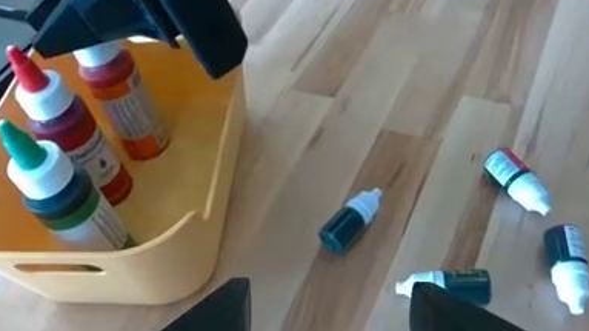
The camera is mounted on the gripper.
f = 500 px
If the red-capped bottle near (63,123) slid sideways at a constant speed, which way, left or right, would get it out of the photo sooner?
Left.
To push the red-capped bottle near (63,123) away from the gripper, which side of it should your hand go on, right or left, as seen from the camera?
Right.
